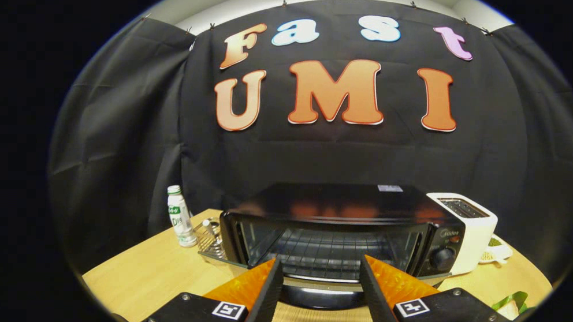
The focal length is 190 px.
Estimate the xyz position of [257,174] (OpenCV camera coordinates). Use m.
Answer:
(-0.119, 0.062, 0.772)

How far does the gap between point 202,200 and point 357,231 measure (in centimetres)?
89.1

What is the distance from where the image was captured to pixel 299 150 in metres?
0.704

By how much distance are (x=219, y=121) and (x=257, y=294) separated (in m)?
0.860

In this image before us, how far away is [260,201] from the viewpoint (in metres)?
0.278

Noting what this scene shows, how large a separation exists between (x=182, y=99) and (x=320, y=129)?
801 millimetres

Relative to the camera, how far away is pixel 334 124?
654 millimetres

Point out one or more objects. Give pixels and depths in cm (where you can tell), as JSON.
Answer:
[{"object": "white pop-up toaster", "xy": [469, 221], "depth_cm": 18.5}, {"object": "black toaster oven", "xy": [342, 210], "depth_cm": 22.2}, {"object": "small pale plate", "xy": [492, 253]}, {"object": "metal tray", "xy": [211, 243]}, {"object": "green cap", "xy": [174, 190], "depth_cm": 41.5}, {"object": "wire rack", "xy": [324, 253]}]

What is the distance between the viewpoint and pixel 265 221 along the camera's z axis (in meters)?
0.212

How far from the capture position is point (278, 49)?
0.724 m

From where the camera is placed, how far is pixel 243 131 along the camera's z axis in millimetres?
788

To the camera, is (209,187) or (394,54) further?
(209,187)

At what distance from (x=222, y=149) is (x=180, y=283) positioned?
662mm

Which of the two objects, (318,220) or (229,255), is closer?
(318,220)

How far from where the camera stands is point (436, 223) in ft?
0.501

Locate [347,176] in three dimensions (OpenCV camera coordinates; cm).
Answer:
(21.5, 6.0, 64.4)

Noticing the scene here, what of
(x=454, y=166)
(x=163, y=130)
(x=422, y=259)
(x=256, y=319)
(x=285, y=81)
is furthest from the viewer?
(x=163, y=130)

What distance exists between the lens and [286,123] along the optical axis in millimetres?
717
